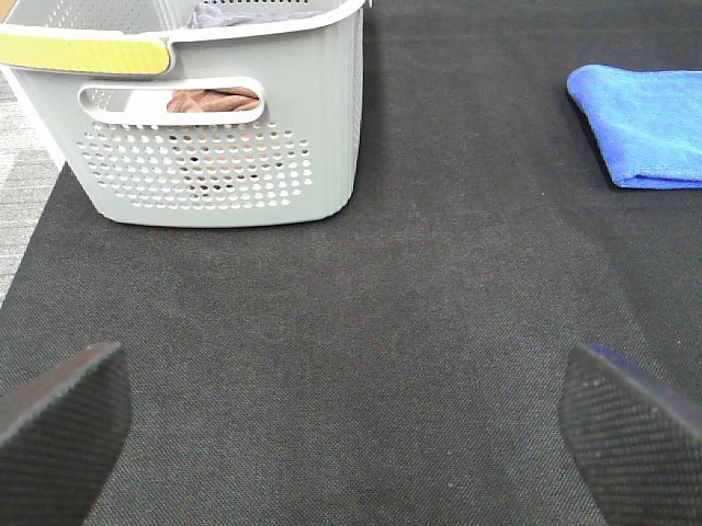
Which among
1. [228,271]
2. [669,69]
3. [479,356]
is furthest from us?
[669,69]

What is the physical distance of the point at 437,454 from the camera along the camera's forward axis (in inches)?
13.60

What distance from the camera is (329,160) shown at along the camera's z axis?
414mm

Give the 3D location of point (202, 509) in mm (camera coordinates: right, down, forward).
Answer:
(-88, 163, 329)

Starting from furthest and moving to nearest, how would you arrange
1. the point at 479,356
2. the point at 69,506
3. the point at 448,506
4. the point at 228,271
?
the point at 228,271
the point at 479,356
the point at 448,506
the point at 69,506

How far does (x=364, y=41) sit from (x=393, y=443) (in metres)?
0.485

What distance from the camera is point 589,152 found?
1.713 ft

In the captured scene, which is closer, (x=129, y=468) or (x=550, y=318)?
(x=129, y=468)

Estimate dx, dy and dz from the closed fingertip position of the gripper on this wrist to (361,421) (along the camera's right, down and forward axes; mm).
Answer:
(8, 89, 239)

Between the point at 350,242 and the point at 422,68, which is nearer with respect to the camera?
the point at 350,242

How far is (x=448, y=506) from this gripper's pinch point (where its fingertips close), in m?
0.248

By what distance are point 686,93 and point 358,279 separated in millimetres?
384

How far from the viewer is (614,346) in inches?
15.29

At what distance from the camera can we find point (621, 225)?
1.515ft

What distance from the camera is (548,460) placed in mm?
341

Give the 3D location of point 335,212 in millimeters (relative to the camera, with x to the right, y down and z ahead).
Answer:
(-12, -24, 474)

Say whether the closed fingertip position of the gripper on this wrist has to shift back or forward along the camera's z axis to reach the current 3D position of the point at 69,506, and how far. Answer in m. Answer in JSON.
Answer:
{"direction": "back", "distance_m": 0.026}

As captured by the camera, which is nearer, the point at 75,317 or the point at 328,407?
the point at 328,407

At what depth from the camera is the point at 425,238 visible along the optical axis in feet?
1.502

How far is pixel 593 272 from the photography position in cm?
43.1

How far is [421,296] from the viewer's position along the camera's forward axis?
1.379ft

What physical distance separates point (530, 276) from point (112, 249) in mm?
349

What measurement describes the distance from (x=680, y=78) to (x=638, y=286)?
0.268 metres

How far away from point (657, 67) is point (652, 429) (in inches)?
24.69

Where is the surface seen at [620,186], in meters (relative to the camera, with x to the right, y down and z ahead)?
(0.243, -0.047, 0.490)

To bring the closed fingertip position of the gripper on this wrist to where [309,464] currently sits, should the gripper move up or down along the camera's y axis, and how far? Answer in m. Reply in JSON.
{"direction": "down", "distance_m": 0.111}

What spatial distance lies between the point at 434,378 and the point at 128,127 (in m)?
0.276
